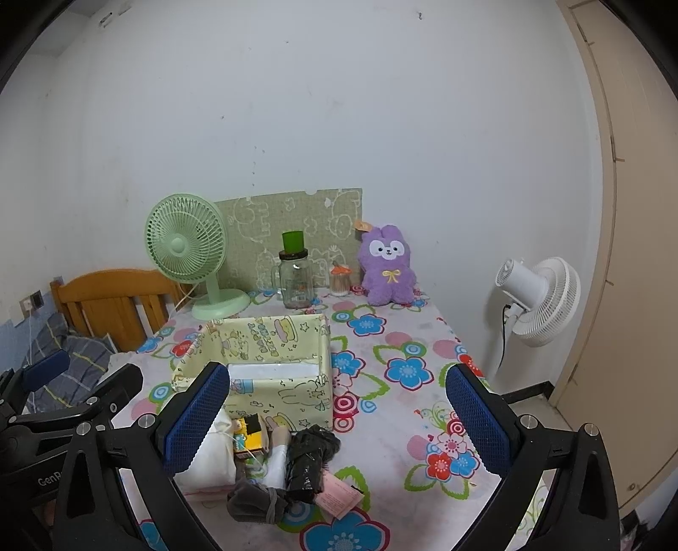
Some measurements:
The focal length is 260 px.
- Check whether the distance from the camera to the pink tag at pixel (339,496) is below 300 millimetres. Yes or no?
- Yes.
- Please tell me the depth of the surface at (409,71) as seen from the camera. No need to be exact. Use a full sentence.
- From the viewpoint of this photo, the surface at (409,71) is 537 millimetres away.
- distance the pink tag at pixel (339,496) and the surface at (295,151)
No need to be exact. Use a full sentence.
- A straight line from the pink tag at pixel (339,496) to the surface at (295,151) would be 743 millimetres long.
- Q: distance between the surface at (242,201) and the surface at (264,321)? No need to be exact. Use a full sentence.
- From the surface at (242,201) to the surface at (264,321) it is 445 millimetres.
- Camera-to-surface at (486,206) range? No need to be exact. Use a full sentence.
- Looking through the camera, the surface at (486,206) is about 696 millimetres away.
